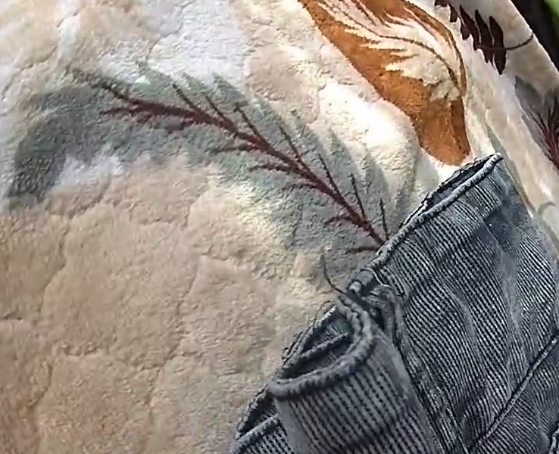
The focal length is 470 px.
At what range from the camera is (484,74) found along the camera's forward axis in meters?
0.326

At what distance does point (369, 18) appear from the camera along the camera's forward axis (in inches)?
8.50

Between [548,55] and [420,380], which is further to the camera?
[548,55]

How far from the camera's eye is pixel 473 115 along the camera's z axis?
0.902 feet

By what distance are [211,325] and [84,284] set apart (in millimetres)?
34

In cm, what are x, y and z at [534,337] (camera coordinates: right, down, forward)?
(8.4, 3.4, 13.4)

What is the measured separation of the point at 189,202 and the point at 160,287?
0.025 meters

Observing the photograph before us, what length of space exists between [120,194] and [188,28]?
0.063 metres

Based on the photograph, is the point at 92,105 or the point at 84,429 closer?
the point at 84,429

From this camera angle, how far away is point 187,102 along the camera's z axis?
13.2 centimetres

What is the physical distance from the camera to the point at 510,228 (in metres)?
0.148

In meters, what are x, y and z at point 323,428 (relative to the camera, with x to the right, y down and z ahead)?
(0.008, 0.040, 0.086)

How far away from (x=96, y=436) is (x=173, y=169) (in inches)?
2.72

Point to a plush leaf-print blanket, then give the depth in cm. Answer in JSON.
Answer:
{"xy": [97, 230], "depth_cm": 10.7}

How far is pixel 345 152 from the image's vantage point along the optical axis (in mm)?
169

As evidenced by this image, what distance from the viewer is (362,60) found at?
7.68 inches

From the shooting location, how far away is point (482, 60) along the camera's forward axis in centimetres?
34.3

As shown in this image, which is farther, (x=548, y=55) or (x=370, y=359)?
(x=548, y=55)
